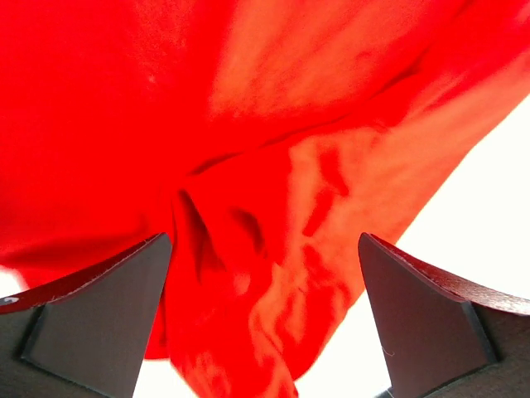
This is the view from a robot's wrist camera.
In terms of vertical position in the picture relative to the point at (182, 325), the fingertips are further up.
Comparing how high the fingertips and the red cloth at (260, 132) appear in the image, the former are lower.
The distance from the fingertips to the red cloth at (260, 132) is 75 mm.
